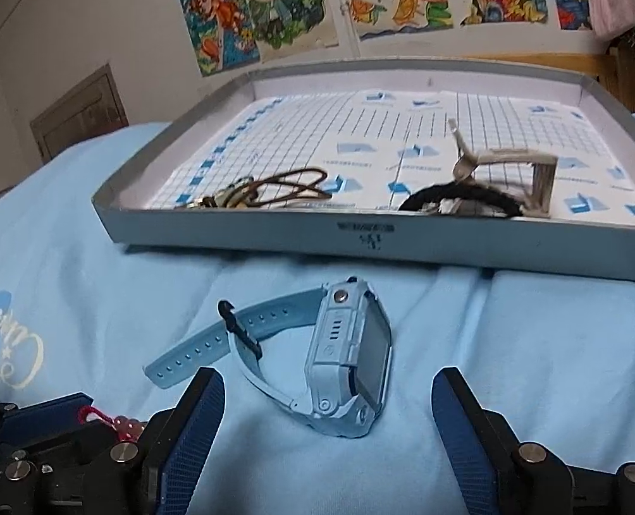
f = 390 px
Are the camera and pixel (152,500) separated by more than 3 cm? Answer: yes
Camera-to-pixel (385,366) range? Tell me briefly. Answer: Roughly 13.5 cm from the viewpoint.
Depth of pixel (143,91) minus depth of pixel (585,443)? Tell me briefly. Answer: Roughly 124.7 cm farther from the camera.
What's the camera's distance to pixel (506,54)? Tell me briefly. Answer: I'd estimate 80.8 cm.
